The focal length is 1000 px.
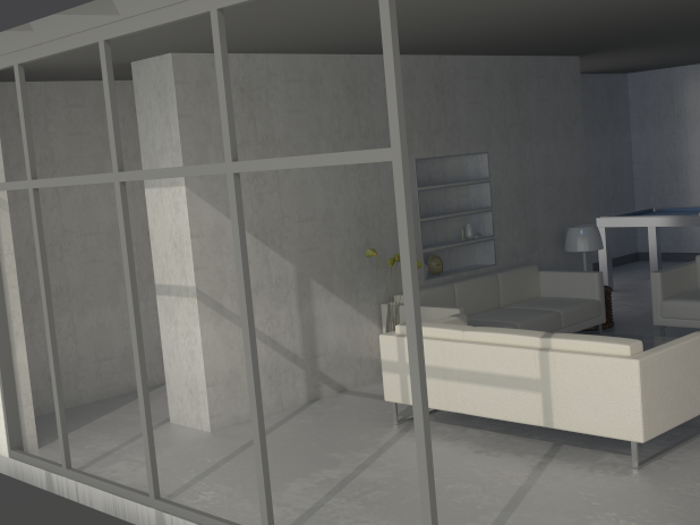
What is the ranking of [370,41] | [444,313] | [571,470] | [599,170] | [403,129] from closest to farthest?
[403,129], [571,470], [370,41], [444,313], [599,170]

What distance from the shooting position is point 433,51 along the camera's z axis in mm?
7879

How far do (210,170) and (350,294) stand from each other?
318cm

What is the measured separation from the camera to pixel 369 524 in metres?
4.80

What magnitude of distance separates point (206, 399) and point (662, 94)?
8.53 meters

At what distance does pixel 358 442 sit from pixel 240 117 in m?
2.34

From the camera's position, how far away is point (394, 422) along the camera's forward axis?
649 centimetres

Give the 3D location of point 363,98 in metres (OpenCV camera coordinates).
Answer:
(0.10, -1.25, 7.64)

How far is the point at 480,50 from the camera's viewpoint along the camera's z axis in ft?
26.7

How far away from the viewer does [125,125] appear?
810 centimetres

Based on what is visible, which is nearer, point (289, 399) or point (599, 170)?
point (289, 399)

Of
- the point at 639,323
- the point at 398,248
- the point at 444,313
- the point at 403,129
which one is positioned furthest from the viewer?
the point at 639,323

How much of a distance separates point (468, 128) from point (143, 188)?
2754 millimetres

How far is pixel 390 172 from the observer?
786cm

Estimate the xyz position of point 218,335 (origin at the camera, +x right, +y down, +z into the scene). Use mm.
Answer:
(-884, 486, 6757)

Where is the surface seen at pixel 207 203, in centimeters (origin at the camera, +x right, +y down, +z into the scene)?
(-94, -39, 668)

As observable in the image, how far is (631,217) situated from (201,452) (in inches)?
247

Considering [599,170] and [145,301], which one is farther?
[599,170]

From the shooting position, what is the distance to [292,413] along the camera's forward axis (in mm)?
7028

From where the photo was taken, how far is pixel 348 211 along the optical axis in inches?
297

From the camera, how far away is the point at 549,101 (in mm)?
9285

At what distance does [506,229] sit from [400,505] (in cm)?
430

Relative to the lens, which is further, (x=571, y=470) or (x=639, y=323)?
(x=639, y=323)
